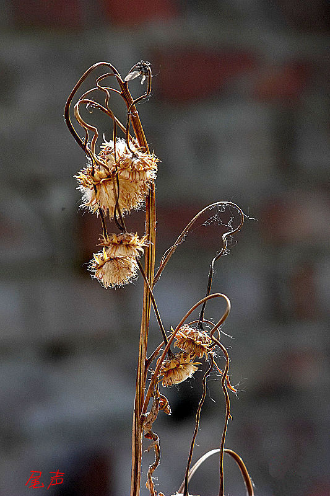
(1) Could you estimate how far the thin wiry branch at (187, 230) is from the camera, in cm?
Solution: The range from the camera to the thin wiry branch at (187, 230) is 26.6 cm.
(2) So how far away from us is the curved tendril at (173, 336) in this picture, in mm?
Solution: The depth of the curved tendril at (173, 336) is 253 mm.
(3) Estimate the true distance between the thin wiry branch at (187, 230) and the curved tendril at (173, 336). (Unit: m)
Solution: The thin wiry branch at (187, 230) and the curved tendril at (173, 336) are 0.039 m apart.
